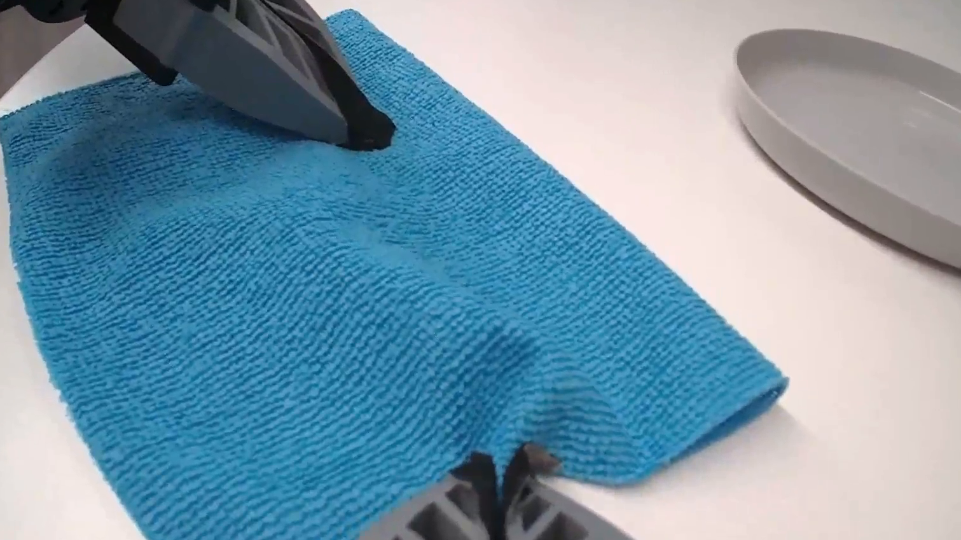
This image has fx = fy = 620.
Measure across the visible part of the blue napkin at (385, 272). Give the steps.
Physical size ≈ 14.0 cm
Edge pixels: (60, 392), (587, 199)
Apparent size = √((587 - 60)² + (392 - 199)²) = 561 px
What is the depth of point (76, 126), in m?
0.190
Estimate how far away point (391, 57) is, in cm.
23.4
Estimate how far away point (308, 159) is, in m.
0.187
